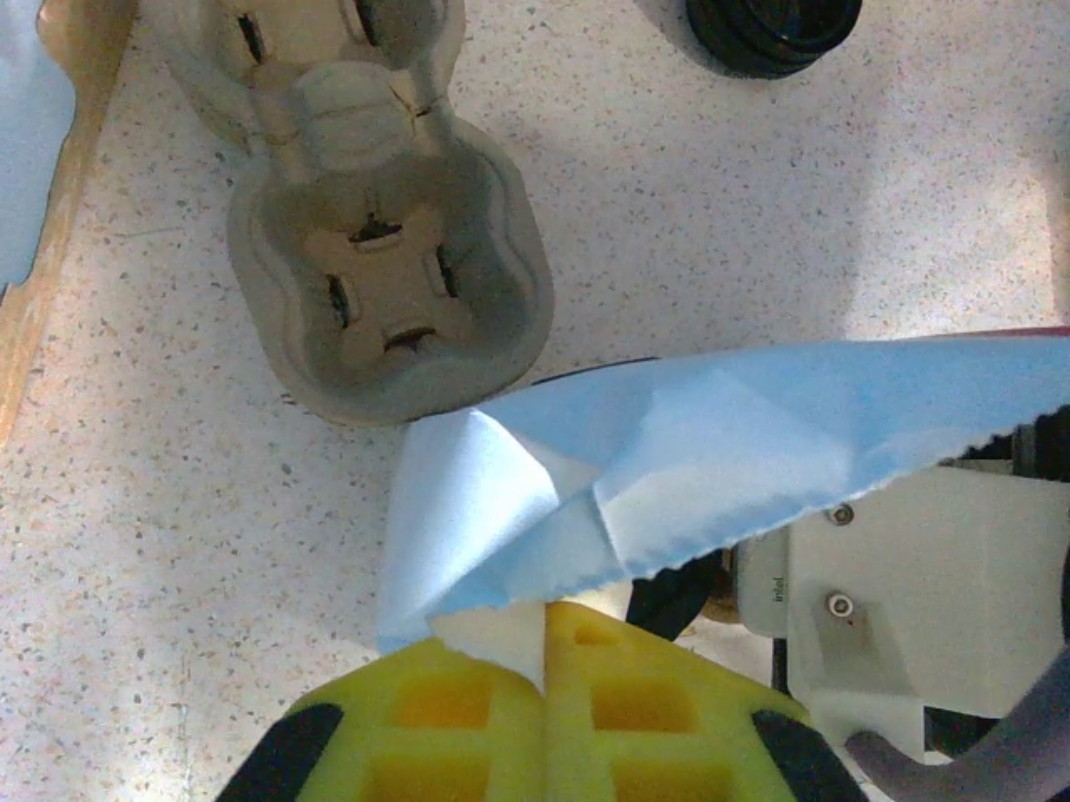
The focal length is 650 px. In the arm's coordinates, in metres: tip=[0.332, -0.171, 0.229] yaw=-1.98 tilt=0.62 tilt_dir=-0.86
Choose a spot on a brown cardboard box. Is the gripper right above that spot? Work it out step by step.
Brown cardboard box: at (84, 32)
Going straight down, the gripper lands at: (409, 507)
Offset right in the picture ≈ -0.126 m
Offset up in the picture ≈ 0.182 m
Picture right, in the arm's axes = (cos(yaw), sin(yaw)) = (cos(-1.98), sin(-1.98)) = (-0.398, -0.917)
Picture up, in the arm's axes = (-sin(yaw), cos(yaw)) = (0.917, -0.398)
Move = offset right * picture right + offset up * picture up = -0.126 * (-0.398, -0.917) + 0.182 * (0.917, -0.398) = (0.217, 0.043) m
Goal = tip + move = (0.332, -0.171) + (0.217, 0.043) = (0.549, -0.128) m
Length of the move = sqrt(0.217^2 + 0.043^2) = 0.221 m
Lined up (within 0.02 m)? 0.221 >= 0.02, so no
